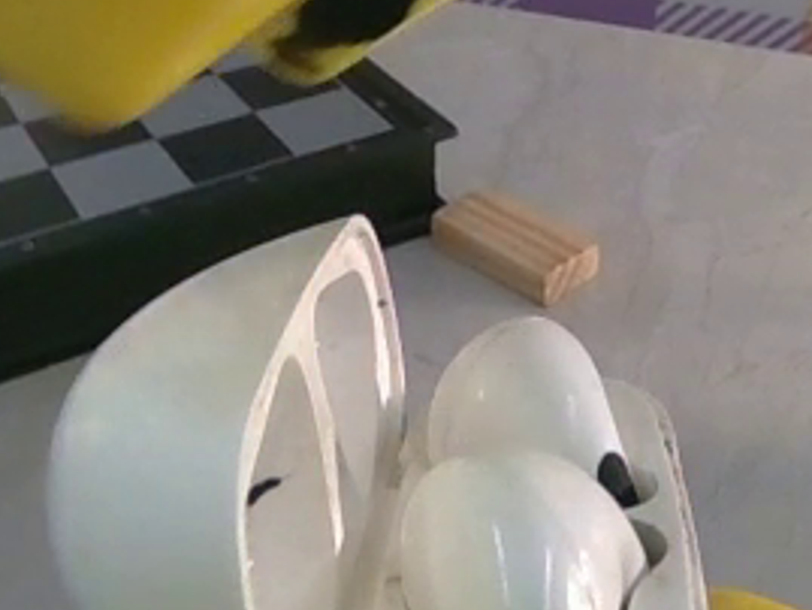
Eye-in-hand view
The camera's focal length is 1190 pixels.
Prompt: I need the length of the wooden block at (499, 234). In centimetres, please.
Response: 6.4 centimeters

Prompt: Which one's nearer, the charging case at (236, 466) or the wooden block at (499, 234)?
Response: the charging case

